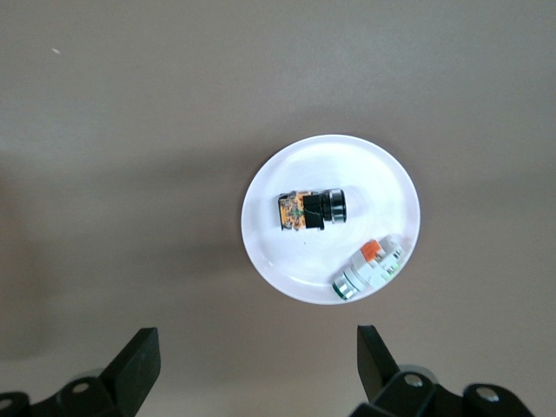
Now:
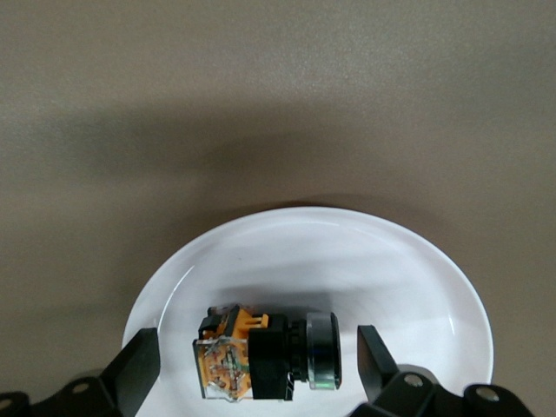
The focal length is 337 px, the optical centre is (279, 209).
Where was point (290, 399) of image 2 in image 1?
[323, 229]
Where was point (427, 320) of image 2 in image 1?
[389, 196]
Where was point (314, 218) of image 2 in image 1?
[331, 143]
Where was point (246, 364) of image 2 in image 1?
[302, 211]
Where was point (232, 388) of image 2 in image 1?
[295, 224]
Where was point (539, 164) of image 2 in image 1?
[435, 115]
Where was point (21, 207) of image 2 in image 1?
[194, 145]
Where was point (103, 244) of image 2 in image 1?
[231, 162]
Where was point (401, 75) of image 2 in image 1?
[367, 76]
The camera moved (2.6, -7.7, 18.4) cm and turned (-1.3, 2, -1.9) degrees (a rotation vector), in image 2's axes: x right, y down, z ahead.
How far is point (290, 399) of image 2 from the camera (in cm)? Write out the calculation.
In image 1: (323, 229)
Lens distortion: small
Corrected for the turn = (323, 229) rotated by (1.3, -2, 1.9) degrees = (310, 223)
Shift in y = 223 − 399 = -176 px
Pixels from centre = 223 − 209 = 14 px
Depth = (focal length × move down − pixels from centre × move ahead) ÷ shift = (337 × (-7.7) − 14 × 18.4) ÷ (-176) = (-2594.9 − 257.6) ÷ (-176) = -2852.5 ÷ (-176) = 16.2 cm
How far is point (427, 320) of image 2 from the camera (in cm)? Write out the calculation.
In image 1: (389, 196)
Lens distortion: small
Corrected for the turn = (389, 196) rotated by (1.3, -2, 1.9) degrees = (377, 192)
Shift in y = 192 − 320 = -128 px
Pixels from centre = 192 − 209 = -17 px
Depth = (focal length × move down − pixels from centre × move ahead) ÷ shift = (337 × (-7.7) − (-17) × 18.4) ÷ (-128) = (-2594.9 − (-312.8)) ÷ (-128) = -2282.1 ÷ (-128) = 17.8 cm
